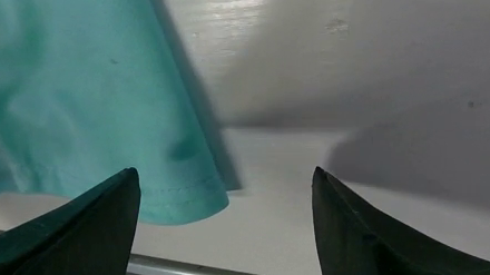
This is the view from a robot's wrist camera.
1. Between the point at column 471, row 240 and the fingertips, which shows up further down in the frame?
The point at column 471, row 240
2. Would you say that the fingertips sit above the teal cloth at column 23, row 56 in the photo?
No
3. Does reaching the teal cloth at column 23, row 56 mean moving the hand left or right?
Left
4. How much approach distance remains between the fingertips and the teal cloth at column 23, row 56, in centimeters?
5.5 cm
